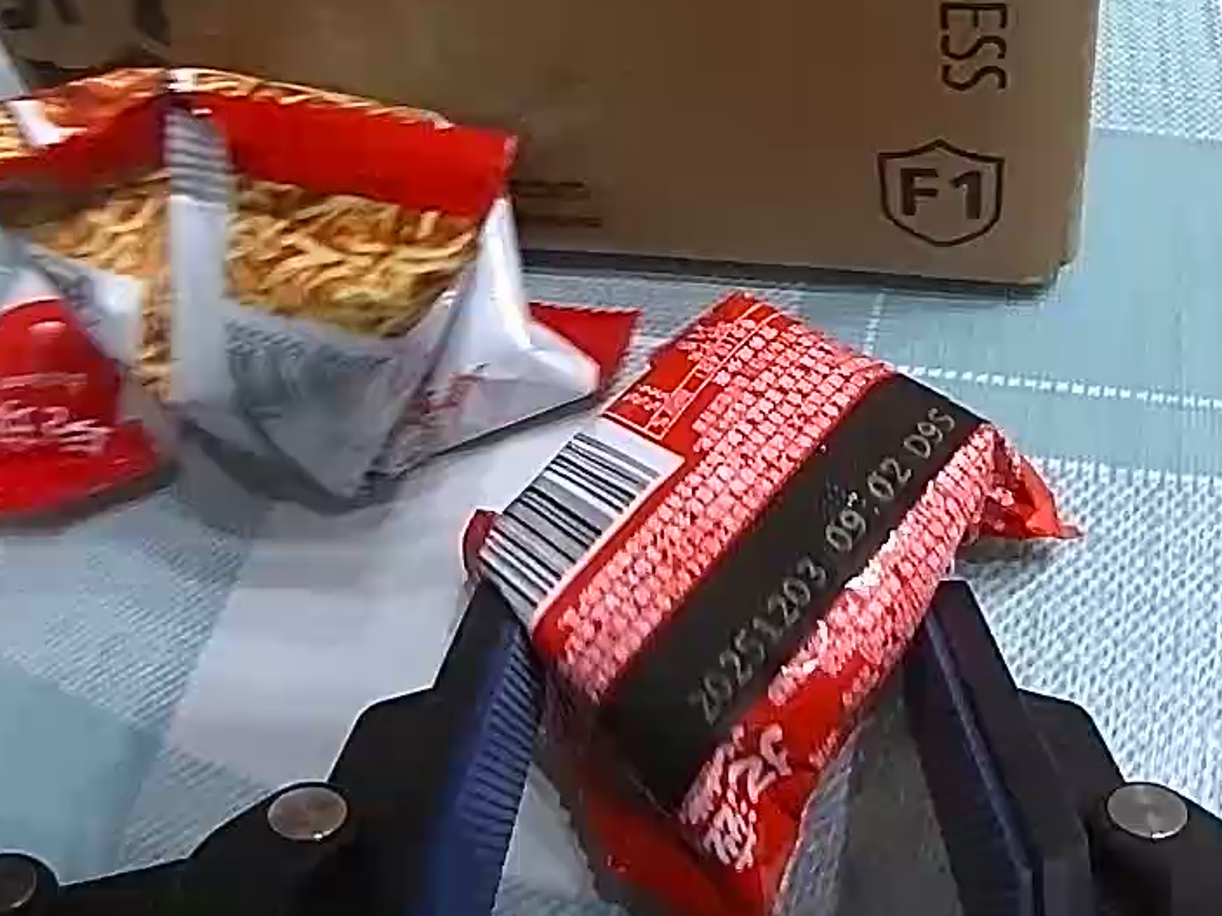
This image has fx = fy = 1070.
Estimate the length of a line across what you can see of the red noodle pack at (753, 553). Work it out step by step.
Actual size: about 5.9 cm
Edges: (577, 784), (893, 371)
Size in the image = sqrt((893 - 577)^2 + (784 - 371)^2) = 520 px
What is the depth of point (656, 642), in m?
0.11
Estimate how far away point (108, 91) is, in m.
0.11
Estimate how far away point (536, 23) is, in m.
0.14
